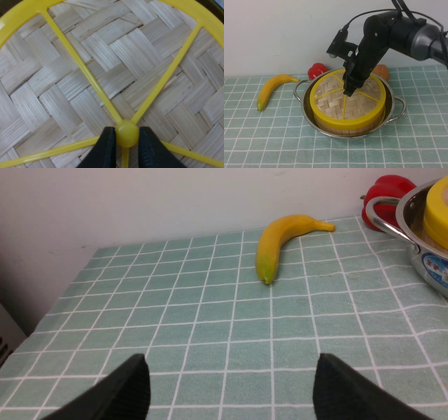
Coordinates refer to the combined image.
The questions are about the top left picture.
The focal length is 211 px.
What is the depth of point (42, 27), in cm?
14.1
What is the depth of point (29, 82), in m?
0.132
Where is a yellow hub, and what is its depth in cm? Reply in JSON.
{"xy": [127, 136], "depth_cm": 12.0}
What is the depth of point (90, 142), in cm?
12.7
